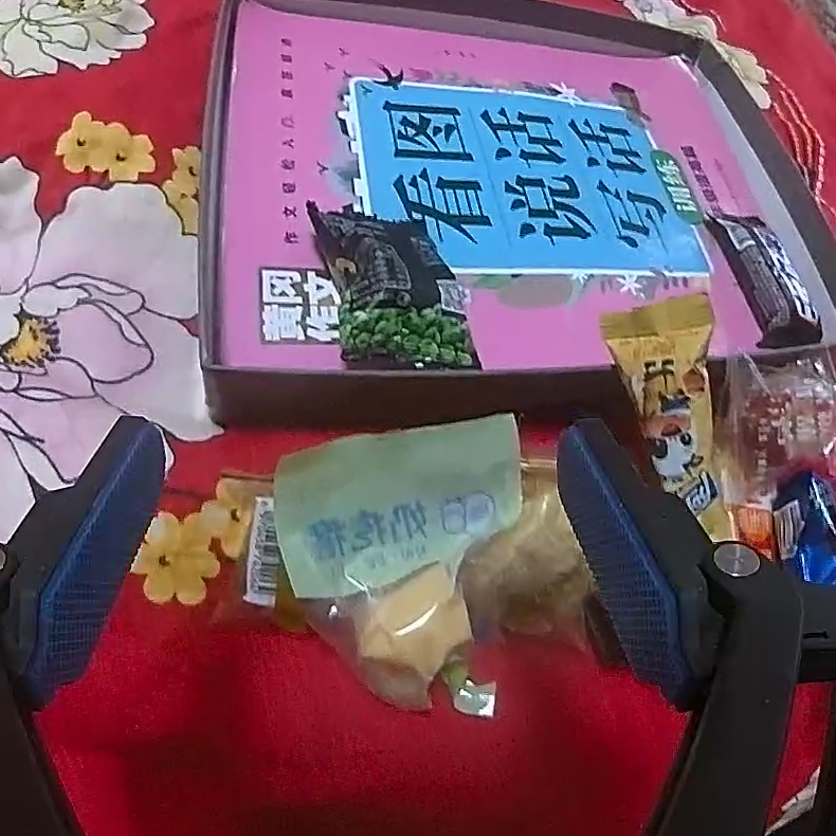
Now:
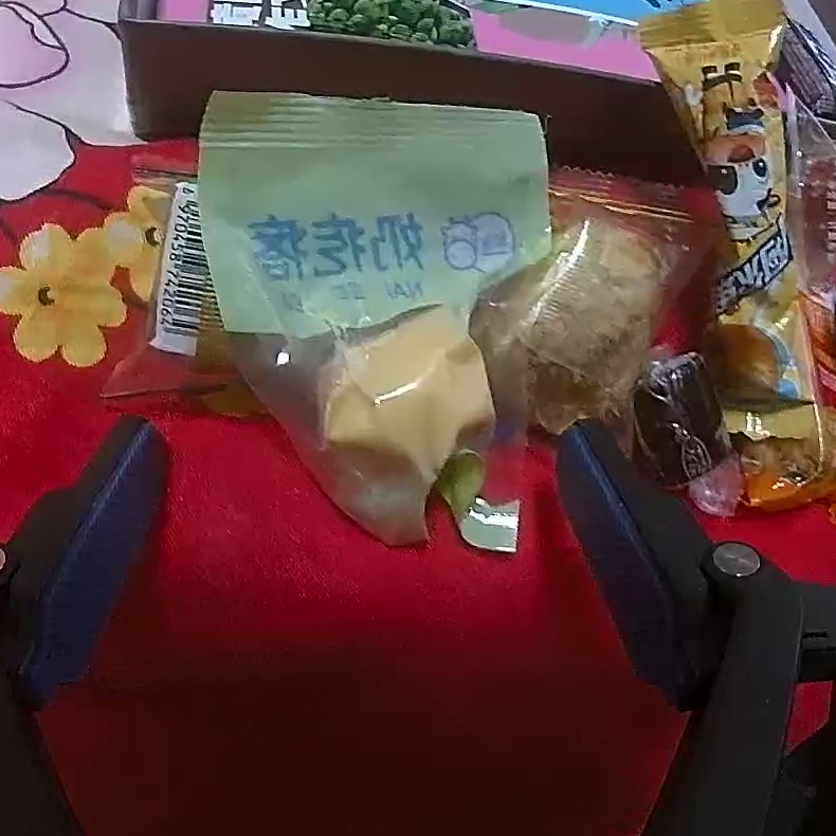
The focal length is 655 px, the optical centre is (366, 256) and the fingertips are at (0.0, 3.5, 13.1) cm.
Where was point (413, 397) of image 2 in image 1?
[418, 632]
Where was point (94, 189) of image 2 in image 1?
[193, 487]
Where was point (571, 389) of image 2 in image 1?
[534, 607]
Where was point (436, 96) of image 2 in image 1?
[436, 418]
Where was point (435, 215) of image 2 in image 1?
[435, 499]
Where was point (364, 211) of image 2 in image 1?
[384, 504]
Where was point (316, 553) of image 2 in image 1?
[350, 717]
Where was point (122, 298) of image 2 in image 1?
[216, 558]
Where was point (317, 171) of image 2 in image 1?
[353, 484]
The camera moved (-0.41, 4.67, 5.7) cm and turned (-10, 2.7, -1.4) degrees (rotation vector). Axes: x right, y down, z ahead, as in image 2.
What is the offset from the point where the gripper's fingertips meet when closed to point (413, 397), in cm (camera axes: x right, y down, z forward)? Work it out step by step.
Same point in image 1: (418, 632)
Lens distortion: too large to triangulate
Depth: about 10.7 cm
Right of the camera = (x - centre x) * depth / focal length = (413 - 366) * 10.7 / 655 = 0.8 cm
Down from the camera = (y - centre y) * depth / focal length = (397 - 256) * 10.7 / 655 = 2.3 cm
From the fingertips = (right, down, depth) - fingertips = (0.8, 2.3, 10.7) - (0.0, 3.5, 13.1) = (0.8, -1.2, -2.4) cm
Between the fingers? maybe
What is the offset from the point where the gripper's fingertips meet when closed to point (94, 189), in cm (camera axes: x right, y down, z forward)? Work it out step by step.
Same point in image 1: (193, 487)
Lens distortion: too large to triangulate
Depth: about 12.6 cm
Right of the camera: about -5.6 cm
Down from the camera: about -1.4 cm
From the fingertips = (right, down, depth) - fingertips = (-5.6, -1.4, 12.6) - (0.0, 3.5, 13.1) = (-5.6, -4.9, -0.5) cm
Between the fingers? no
